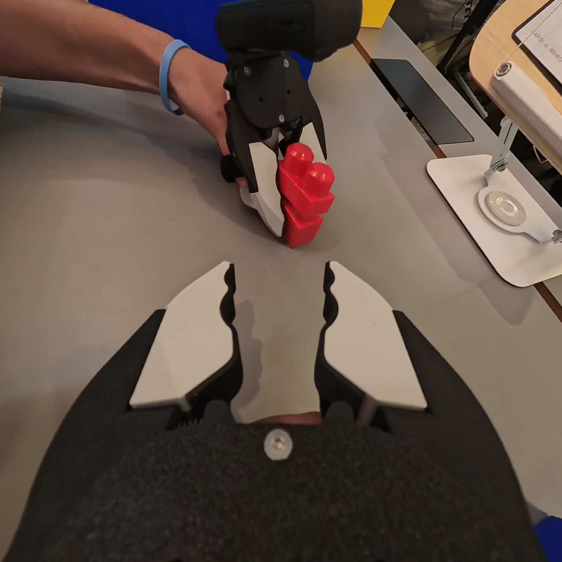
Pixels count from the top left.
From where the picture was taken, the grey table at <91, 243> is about 23 cm away.
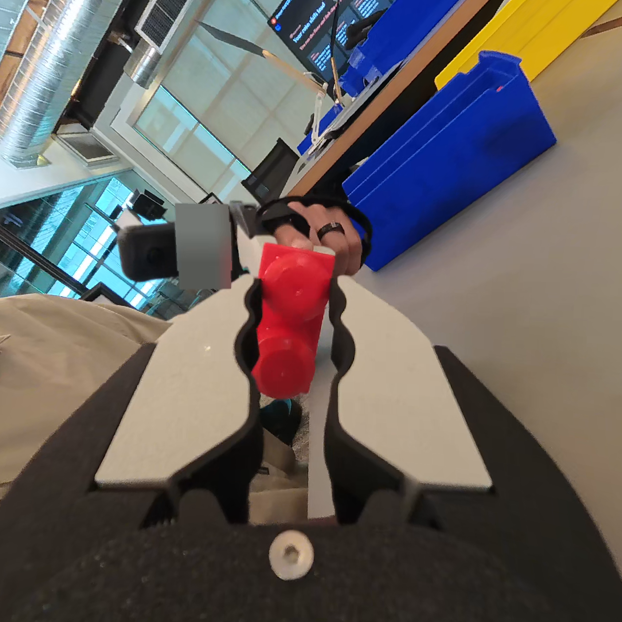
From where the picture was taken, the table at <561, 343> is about 25 cm away.
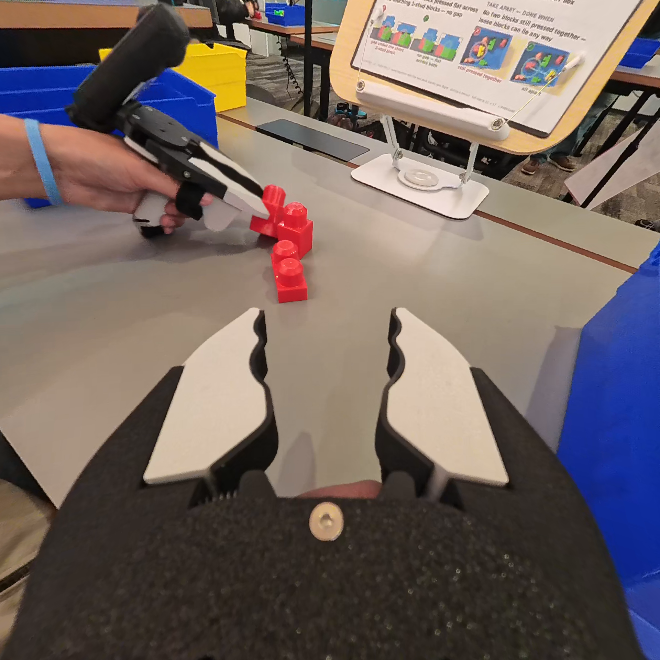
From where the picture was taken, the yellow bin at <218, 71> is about 62 cm away.
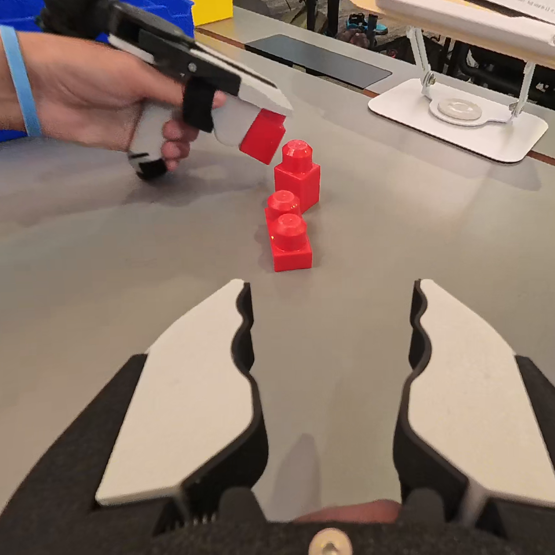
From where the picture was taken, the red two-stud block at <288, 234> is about 28 cm away.
